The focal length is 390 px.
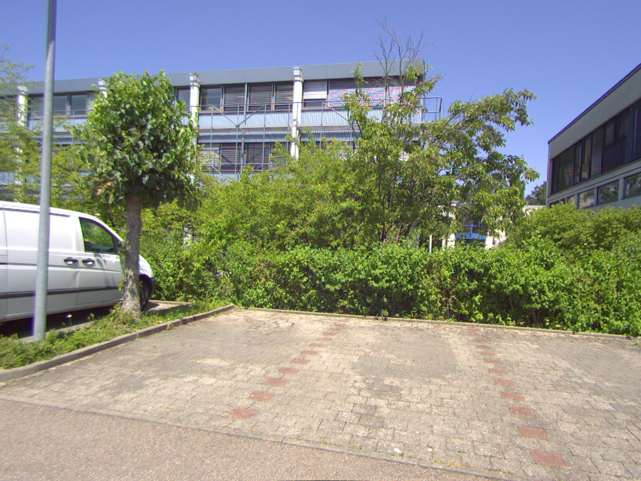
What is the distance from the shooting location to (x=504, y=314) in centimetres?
748

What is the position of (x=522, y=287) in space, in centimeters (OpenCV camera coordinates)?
(373, 83, 721)

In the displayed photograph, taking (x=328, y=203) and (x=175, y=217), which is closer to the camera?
(x=328, y=203)

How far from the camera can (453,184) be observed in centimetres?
1092

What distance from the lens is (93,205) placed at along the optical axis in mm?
5990

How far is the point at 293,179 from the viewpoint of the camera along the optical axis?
9881 mm

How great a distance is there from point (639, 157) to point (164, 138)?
1910 centimetres

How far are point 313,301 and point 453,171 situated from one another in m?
5.53

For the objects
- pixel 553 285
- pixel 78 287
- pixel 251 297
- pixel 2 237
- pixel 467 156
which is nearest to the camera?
pixel 2 237

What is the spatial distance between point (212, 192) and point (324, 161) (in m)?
3.46

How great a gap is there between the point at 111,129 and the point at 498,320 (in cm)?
739

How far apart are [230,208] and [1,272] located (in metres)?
6.16

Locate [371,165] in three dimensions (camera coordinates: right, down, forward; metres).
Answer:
(1.12, -1.56, 8.59)

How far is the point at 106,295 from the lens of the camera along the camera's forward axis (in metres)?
7.26

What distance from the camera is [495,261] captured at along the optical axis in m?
7.34

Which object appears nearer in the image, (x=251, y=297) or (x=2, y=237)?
(x=2, y=237)

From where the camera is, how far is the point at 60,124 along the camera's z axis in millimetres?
5623

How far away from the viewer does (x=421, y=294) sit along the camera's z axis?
796 centimetres

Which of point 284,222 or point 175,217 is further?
point 175,217

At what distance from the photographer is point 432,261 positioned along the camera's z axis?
8029mm

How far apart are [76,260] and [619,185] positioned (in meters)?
21.7

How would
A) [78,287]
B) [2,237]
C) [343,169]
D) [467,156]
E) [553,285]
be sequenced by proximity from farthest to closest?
1. [467,156]
2. [343,169]
3. [553,285]
4. [78,287]
5. [2,237]

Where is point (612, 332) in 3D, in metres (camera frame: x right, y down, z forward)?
(5.07, 1.53, 6.77)
